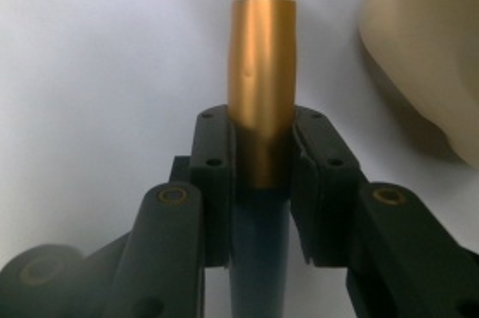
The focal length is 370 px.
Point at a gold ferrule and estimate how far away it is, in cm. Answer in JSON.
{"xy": [262, 57], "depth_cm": 7.5}
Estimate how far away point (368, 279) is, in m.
0.062
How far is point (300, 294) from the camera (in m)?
0.137
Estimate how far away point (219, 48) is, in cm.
13.8
